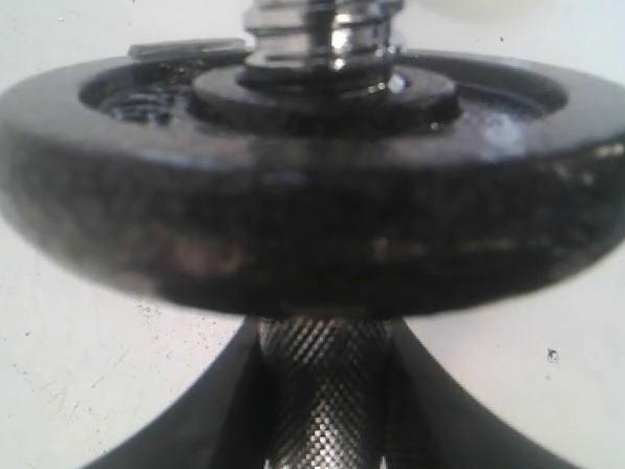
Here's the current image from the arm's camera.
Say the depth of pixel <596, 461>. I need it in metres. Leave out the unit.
0.221
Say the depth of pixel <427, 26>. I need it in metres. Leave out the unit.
0.215
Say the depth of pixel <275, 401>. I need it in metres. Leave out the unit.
0.095
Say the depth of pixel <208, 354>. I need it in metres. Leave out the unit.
0.193
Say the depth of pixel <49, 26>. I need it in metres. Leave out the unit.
0.184
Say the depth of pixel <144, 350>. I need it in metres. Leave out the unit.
0.190
